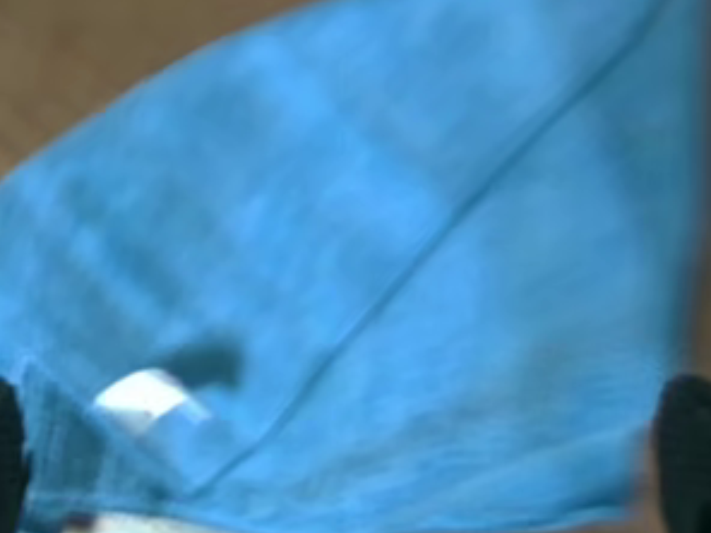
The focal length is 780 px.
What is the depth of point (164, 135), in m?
0.307
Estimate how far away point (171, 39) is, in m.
0.316
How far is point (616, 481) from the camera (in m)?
0.251
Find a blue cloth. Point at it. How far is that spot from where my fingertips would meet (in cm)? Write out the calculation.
Where the fingertips would meet: at (327, 443), depth ≈ 9.5 cm
Blue cloth: at (366, 229), depth ≈ 28.4 cm
Ahead = object depth - fingertip depth = 28.4 - 9.5 = 18.9 cm
Right of the fingertips ≈ 1.4 cm
Down from the fingertips ≈ -0.9 cm
Distance = √(ahead² + right² + down²) = √(18.9² + 1.4² + (-0.9)²) = 19.0 cm
